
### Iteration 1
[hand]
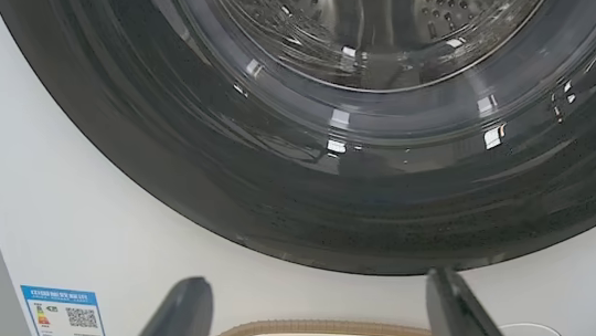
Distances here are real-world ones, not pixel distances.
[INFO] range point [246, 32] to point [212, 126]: 0.069 metres.
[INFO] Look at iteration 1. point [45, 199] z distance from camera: 0.427 metres.

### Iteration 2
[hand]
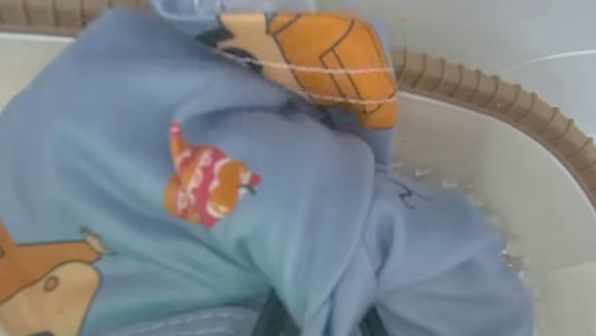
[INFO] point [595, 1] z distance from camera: 0.167 metres.
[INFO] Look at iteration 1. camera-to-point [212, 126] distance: 0.362 metres.
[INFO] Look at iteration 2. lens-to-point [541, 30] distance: 0.183 metres.
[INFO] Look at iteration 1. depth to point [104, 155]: 0.370 metres.
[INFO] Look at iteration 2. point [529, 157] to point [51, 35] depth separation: 0.028 metres.
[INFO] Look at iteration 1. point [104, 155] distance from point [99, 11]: 0.094 metres.
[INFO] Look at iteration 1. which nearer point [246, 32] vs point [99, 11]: Point [99, 11].
